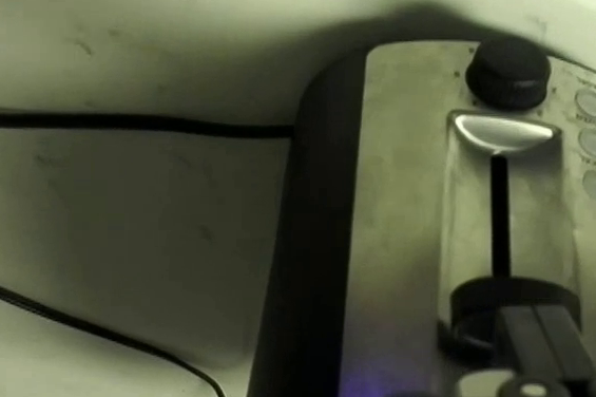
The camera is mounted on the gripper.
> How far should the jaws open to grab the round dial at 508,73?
Around 0.028 m.
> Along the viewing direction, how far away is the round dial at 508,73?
Around 0.268 m.
